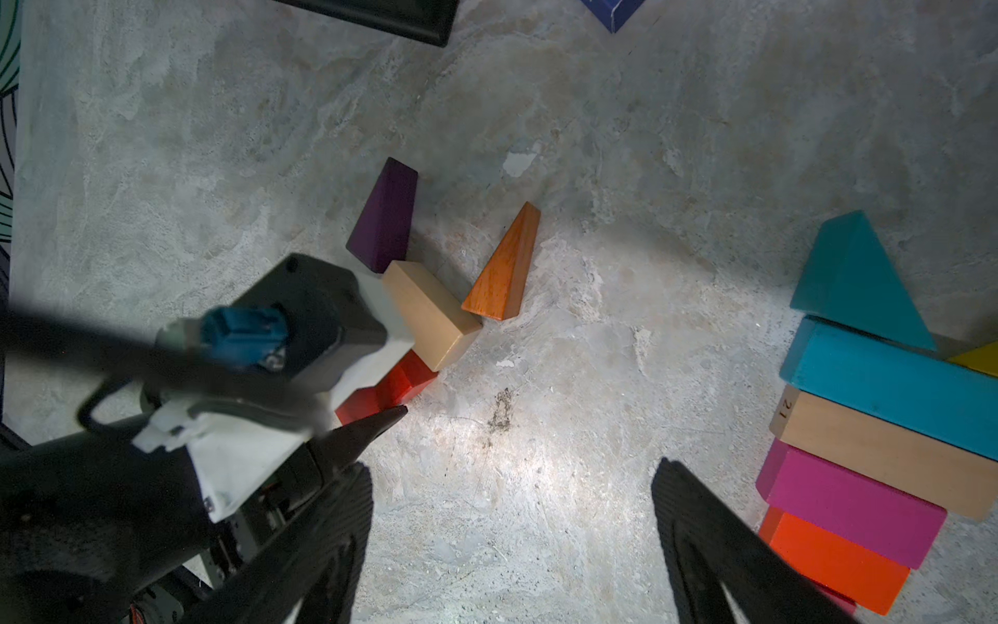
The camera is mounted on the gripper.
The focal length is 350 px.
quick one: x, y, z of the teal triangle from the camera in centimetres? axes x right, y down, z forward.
(14.2, -0.7, 14.5)
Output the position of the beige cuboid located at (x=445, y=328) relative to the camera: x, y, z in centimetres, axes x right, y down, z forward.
(-3.4, 1.0, 19.5)
